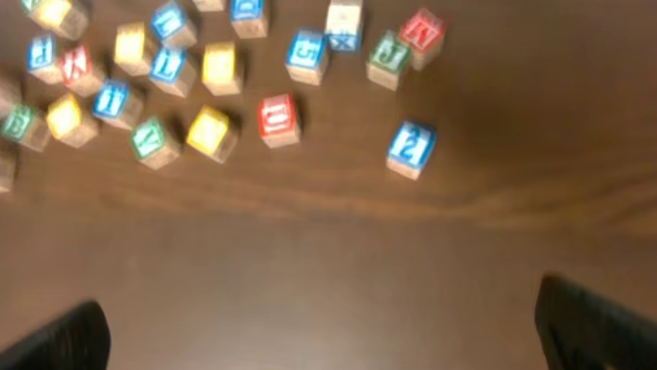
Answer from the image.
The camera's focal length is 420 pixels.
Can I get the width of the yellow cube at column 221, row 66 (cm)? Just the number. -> 3.5
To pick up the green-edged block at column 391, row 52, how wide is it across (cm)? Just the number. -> 2.9
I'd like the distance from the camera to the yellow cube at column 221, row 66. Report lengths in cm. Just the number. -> 39.5
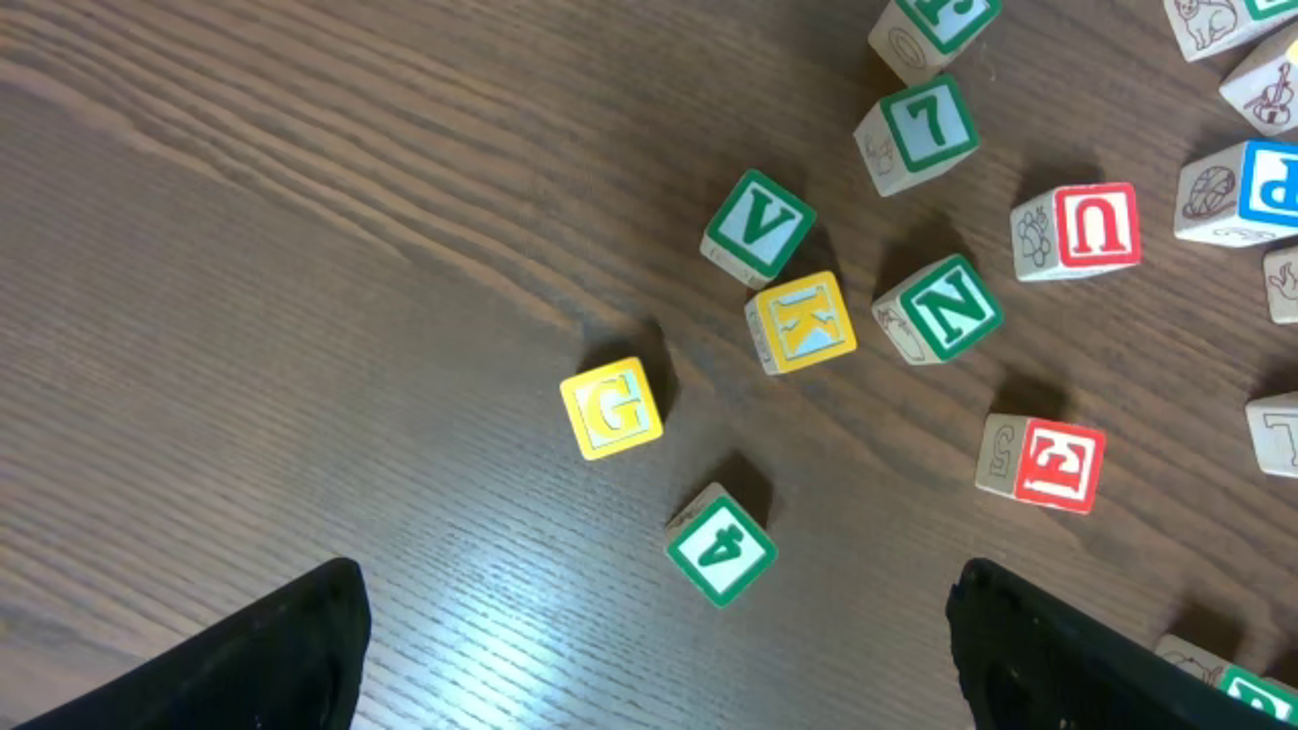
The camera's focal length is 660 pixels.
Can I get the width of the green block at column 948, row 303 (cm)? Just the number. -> 3.0
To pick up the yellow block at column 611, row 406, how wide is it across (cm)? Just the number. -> 2.9
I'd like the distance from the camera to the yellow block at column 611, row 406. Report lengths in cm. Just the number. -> 23.4
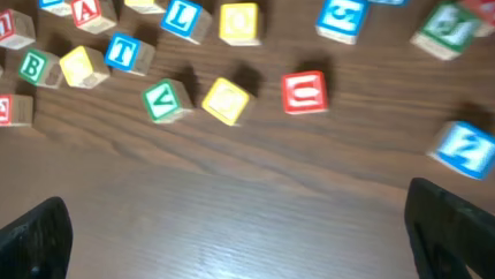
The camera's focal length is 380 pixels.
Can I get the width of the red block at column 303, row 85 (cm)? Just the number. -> 3.2
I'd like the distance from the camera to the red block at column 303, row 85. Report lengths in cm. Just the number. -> 29.0
